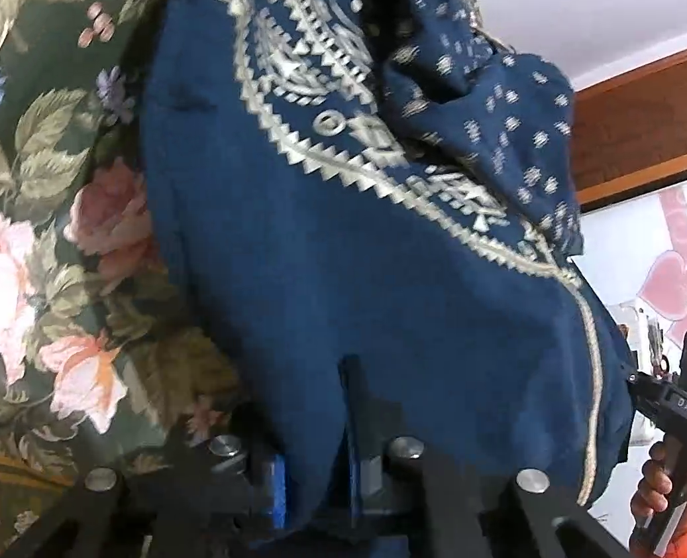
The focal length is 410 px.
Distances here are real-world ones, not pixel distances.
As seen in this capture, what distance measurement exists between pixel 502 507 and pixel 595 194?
147.4 centimetres

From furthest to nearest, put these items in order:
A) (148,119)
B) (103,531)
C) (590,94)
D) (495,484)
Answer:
(590,94)
(148,119)
(495,484)
(103,531)

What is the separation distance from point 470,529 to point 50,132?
0.575 ft

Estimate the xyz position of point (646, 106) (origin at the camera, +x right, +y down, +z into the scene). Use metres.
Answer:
(1.641, -0.892, 1.574)

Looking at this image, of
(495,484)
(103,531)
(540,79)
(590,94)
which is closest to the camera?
(103,531)

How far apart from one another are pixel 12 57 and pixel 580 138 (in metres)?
2.377

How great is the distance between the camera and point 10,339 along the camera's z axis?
0.339 feet

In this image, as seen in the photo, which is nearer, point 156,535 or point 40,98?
point 156,535

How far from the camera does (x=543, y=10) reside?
1500 millimetres

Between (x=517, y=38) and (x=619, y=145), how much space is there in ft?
2.516

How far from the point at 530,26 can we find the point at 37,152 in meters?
2.208

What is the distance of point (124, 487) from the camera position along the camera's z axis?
62 mm

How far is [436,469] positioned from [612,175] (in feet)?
7.184

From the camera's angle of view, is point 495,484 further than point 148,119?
No

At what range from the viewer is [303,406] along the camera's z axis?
3.40 inches

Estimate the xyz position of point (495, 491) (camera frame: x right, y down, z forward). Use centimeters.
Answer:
(3.1, 4.2, 6.9)

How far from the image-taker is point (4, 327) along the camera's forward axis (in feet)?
0.336

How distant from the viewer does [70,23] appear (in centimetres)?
11.0

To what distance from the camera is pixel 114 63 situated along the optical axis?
0.135 metres

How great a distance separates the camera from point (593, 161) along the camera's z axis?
5.880ft

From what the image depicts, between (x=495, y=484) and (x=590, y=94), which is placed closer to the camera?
(x=495, y=484)

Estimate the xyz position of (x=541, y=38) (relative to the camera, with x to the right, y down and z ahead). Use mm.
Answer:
(1065, -1245, 1679)

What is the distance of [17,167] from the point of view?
0.358ft
